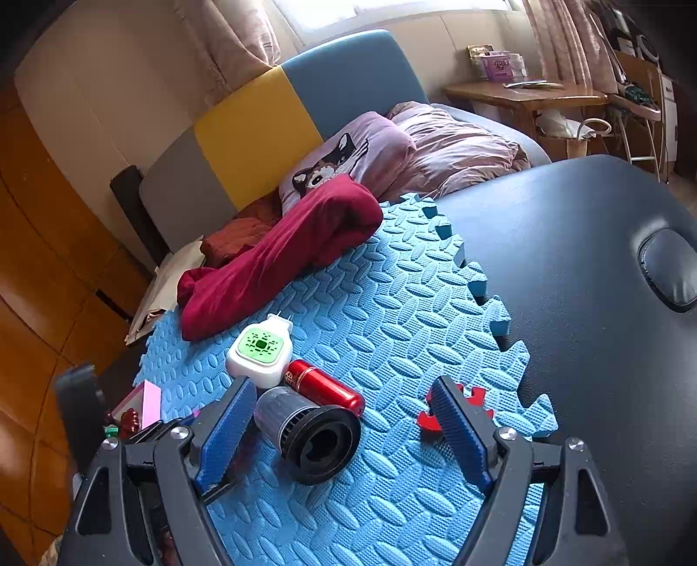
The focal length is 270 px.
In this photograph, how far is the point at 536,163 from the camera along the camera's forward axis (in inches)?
13.45

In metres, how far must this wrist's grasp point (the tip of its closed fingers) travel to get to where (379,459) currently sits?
0.079

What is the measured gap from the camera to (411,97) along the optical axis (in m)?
0.639

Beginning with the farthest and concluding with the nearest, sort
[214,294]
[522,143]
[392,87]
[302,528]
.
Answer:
1. [392,87]
2. [522,143]
3. [214,294]
4. [302,528]

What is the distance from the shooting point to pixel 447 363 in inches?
7.26

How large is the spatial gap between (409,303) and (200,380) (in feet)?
0.856

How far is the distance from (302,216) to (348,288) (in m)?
0.102

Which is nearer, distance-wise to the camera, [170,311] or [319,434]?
[319,434]

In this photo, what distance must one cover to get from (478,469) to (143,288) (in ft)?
5.424

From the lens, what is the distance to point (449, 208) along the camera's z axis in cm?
31.0

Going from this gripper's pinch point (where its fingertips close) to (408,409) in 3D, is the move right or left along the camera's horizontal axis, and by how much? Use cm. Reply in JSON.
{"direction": "right", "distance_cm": 4.5}

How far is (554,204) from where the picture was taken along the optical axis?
0.763ft

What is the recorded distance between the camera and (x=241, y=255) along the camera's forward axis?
0.418 metres

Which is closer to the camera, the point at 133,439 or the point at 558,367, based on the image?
the point at 558,367

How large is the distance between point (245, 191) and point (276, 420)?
85.6 cm

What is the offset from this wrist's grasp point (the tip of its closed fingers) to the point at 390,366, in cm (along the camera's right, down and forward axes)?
(3.6, 1.3, 7.5)

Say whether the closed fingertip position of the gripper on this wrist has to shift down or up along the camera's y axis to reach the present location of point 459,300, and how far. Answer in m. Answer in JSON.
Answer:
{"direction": "up", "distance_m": 0.039}

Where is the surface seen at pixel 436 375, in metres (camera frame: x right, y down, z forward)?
(0.068, 0.052, 0.181)

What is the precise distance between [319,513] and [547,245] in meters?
0.311

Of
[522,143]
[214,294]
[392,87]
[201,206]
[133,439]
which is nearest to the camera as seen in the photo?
[133,439]

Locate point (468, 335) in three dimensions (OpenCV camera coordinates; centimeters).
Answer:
(9.7, 2.4, 18.9)

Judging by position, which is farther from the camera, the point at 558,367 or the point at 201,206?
the point at 201,206

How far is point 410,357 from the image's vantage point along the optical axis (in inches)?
7.90

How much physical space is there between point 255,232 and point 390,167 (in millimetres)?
371

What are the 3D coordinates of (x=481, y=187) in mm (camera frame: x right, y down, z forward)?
(194, -163, 314)

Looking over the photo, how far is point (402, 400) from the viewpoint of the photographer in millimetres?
181

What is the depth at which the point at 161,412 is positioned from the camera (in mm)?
286
